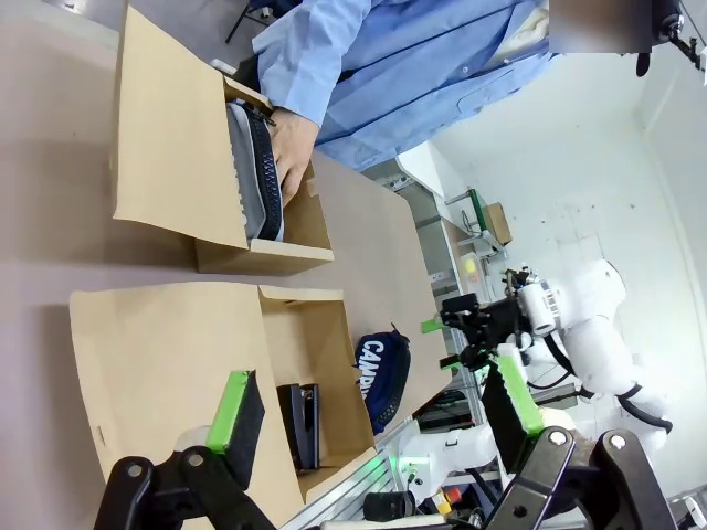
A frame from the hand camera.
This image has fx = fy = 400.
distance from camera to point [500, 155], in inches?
Roughly 130.5 in.
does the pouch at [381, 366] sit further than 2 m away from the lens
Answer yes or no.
No
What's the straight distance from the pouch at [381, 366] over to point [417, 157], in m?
They're about 1.181 m apart.
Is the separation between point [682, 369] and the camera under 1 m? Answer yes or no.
No
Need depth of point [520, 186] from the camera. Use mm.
Estimated at 3211 mm.
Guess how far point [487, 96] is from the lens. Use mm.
Roughly 762 mm from the viewpoint.
